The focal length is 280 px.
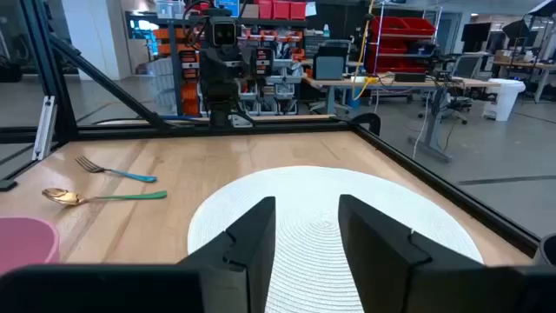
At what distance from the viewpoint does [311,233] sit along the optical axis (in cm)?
35.0

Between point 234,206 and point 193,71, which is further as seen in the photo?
point 193,71

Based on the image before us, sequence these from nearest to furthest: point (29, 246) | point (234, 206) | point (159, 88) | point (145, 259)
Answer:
point (29, 246), point (145, 259), point (234, 206), point (159, 88)

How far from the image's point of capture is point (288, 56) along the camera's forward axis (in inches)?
89.02

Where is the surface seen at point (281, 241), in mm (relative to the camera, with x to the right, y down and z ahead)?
(2, 100, 336)

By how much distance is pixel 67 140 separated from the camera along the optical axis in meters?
0.660

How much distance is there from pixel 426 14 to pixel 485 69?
1.369 meters

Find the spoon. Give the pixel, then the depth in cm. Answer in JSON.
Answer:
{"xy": [105, 197], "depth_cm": 44.0}

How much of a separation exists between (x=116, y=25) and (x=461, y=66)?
5089mm

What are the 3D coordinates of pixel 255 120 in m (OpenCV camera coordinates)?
(-0.067, -0.106, 0.797)

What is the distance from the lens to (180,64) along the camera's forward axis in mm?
2492

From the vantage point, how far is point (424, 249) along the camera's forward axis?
2.49 inches

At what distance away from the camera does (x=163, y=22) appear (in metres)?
2.413

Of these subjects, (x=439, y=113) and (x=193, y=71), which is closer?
(x=193, y=71)

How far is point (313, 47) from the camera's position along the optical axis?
8.146 feet

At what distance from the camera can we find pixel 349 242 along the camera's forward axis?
9.2 cm

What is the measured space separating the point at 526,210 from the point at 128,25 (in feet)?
19.021

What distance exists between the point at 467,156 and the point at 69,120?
3.280 meters
